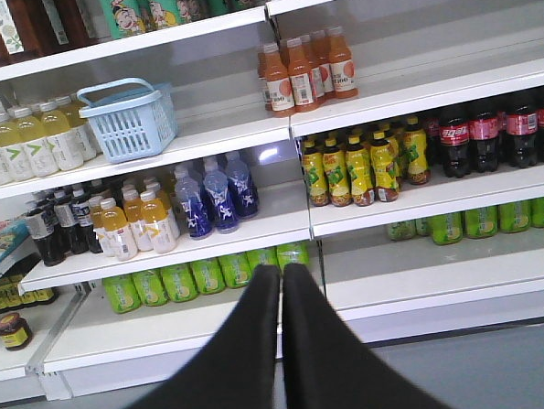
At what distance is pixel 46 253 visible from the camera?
141.8 centimetres

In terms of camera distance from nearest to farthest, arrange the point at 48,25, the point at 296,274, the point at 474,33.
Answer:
the point at 296,274 < the point at 48,25 < the point at 474,33

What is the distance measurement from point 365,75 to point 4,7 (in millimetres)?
1007

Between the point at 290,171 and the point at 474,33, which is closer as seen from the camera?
the point at 474,33

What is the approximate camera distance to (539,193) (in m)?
1.190

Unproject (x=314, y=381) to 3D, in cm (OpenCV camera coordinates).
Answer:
(0.6, 2.6, 6.9)

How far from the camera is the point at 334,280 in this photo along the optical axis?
1441 mm

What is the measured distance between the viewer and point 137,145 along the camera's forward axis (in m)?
1.166

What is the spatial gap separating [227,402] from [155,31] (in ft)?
3.667

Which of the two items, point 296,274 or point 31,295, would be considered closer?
point 296,274

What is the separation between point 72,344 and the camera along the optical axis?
1.471 m

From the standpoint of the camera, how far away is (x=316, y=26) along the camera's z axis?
1.379m

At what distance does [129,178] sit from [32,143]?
0.297 m

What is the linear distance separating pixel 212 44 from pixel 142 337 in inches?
36.81

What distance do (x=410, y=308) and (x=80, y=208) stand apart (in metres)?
1.011

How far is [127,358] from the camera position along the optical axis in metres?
1.395

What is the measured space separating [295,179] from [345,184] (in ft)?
1.038

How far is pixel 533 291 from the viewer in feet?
4.082

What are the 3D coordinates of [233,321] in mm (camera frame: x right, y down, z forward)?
(-7, 23, 89)

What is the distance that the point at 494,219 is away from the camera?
1.429 meters

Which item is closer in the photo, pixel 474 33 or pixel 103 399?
pixel 474 33

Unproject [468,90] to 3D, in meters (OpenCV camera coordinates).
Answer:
(0.478, -0.278, 1.088)

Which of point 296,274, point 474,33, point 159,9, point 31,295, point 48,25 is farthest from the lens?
point 31,295
